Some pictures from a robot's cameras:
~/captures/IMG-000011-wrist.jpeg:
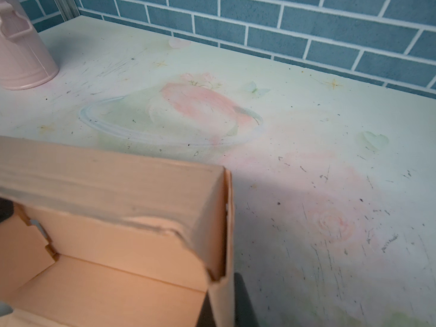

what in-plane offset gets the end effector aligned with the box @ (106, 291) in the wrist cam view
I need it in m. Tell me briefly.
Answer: Correction is 0.098 m to the left and 0.074 m down.
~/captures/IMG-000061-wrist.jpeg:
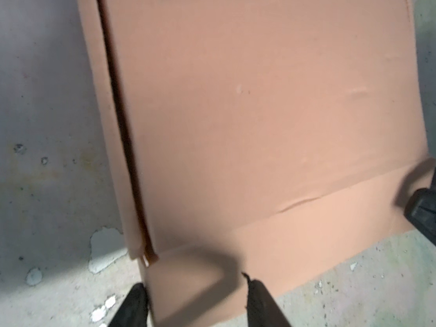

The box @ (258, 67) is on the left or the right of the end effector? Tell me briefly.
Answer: right
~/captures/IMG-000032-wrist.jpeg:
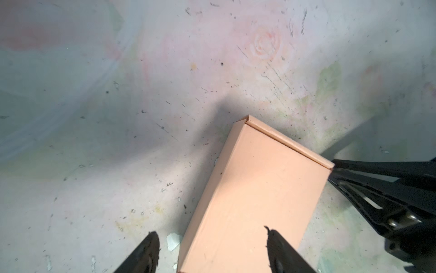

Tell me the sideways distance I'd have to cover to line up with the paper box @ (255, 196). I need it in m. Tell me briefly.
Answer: My estimate is 0.038 m to the right.
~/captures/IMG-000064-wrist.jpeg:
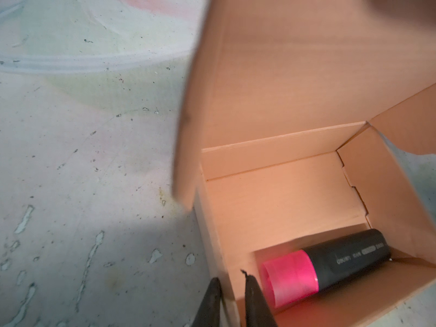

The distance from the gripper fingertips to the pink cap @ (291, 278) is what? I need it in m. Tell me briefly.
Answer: approx 0.046 m
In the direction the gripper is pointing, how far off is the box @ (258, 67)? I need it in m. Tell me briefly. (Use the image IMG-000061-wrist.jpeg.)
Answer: I'd say 0.036 m.
